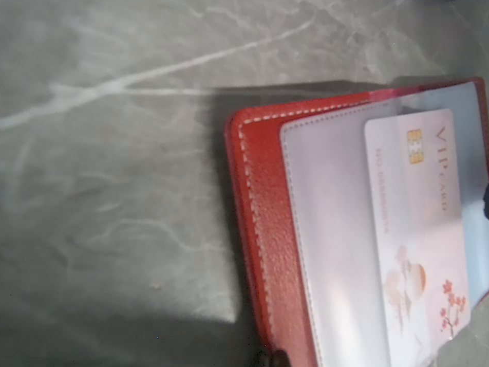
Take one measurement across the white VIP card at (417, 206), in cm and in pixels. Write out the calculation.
Actual size ≈ 8.9 cm
Edges: (407, 114), (434, 356)
Size in pixels = √((434 - 407)² + (356 - 114)²) = 244 px
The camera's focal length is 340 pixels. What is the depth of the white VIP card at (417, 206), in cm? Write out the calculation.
Depth = focal length × actual size / size in pixels = 340 × 8.9 / 244 = 12.4 cm
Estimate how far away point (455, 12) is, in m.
0.170
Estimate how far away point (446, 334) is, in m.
0.140
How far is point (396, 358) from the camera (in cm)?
12.0
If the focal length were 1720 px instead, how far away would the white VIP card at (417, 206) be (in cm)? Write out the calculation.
Depth = focal length × actual size / size in pixels = 1720 × 8.9 / 244 = 62.7 cm
